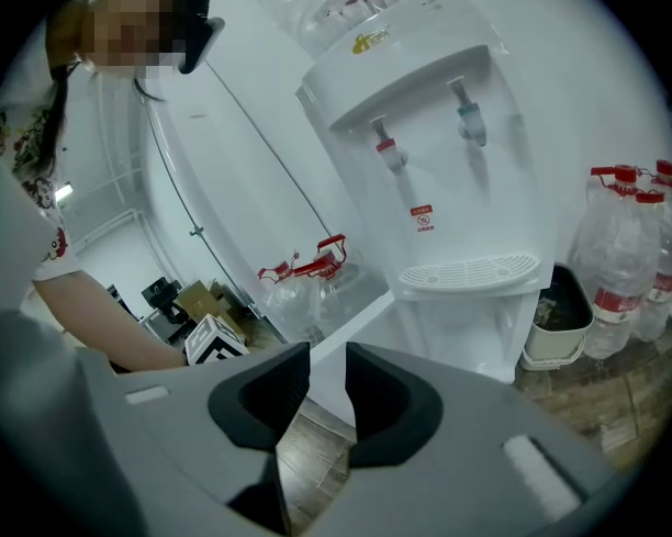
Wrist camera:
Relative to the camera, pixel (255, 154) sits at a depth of 56.6 centimeters.
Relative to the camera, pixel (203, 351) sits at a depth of 17.2 centimeters.
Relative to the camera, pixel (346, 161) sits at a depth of 23.0 centimeters.
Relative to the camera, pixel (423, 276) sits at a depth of 27.5 centimeters.
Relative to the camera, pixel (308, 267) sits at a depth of 39.7 centimeters.
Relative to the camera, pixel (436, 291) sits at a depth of 26.4 centimeters.
